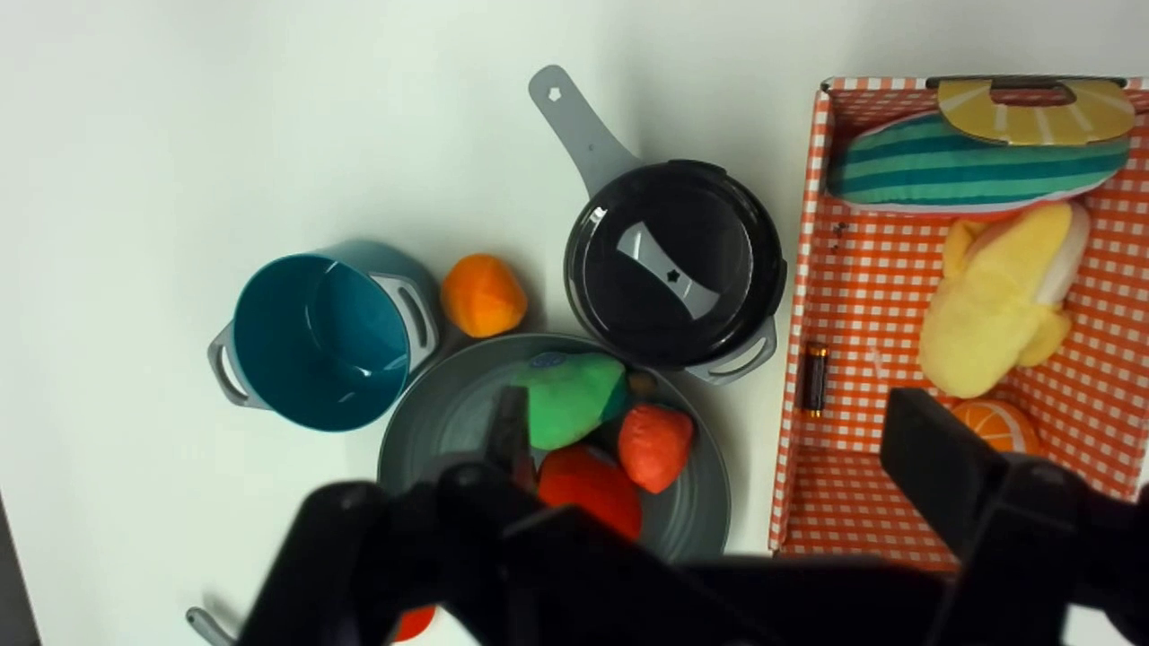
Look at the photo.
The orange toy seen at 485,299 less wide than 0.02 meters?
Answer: no
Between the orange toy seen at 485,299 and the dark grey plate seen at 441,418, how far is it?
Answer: 0.114 meters
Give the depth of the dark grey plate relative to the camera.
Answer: 0.485 meters
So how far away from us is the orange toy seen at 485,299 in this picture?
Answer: 0.421 meters
